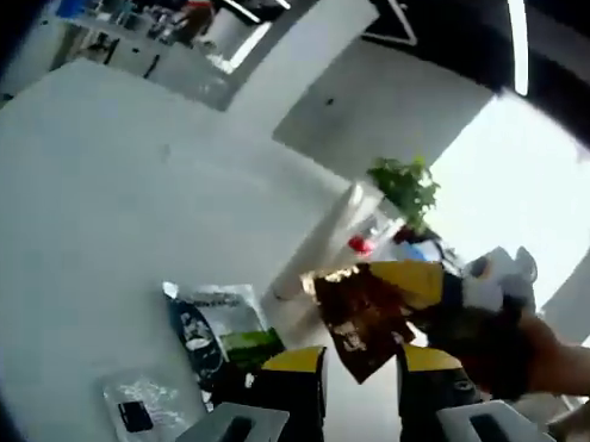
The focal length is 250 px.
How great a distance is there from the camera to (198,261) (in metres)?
0.289

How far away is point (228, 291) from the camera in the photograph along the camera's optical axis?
0.276 meters

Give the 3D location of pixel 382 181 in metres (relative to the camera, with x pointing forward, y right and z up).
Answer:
(0.992, 0.354, 0.167)

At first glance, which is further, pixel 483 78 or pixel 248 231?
pixel 483 78

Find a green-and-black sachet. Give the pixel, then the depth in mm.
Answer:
[218, 330], 221 mm

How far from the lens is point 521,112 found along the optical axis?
1667 millimetres

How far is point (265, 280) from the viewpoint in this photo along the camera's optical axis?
1.104 feet

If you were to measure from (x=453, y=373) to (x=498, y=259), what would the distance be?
0.609 ft

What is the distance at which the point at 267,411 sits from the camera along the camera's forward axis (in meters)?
0.061

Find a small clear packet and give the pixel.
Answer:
[141,405]

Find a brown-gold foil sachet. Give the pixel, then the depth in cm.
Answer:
(358, 318), 13.0 cm

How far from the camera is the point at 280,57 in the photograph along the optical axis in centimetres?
226.9

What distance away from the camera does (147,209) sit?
296 millimetres

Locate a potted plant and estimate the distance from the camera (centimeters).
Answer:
(405, 185), 94.8 centimeters

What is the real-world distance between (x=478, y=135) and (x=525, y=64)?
0.970 meters

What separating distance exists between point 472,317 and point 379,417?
0.190 metres

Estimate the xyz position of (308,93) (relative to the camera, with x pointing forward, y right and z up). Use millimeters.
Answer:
(3134, 99, 1728)

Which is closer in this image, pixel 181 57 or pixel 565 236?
pixel 181 57

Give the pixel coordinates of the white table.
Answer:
(78,222)

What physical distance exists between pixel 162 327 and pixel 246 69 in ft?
9.234

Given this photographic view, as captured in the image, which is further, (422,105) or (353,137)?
(353,137)

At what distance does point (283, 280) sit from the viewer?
26.9 cm
